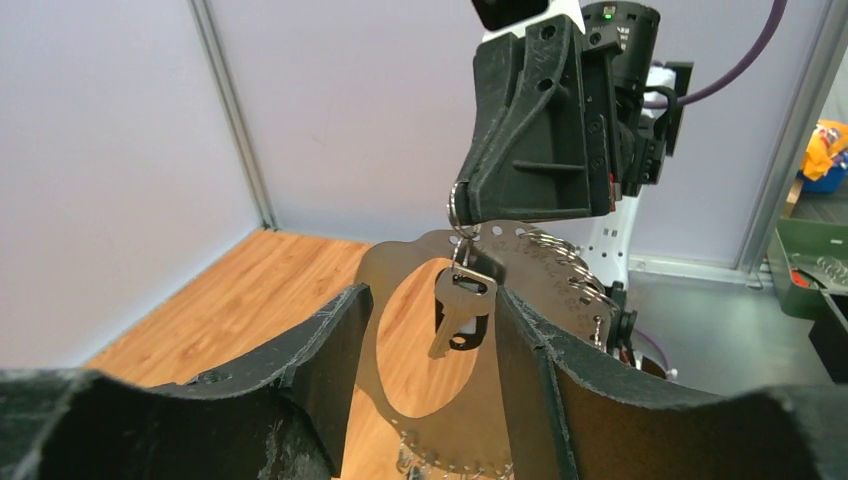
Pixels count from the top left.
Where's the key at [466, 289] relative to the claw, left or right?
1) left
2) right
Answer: 2
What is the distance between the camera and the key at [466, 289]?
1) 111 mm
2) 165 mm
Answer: 2
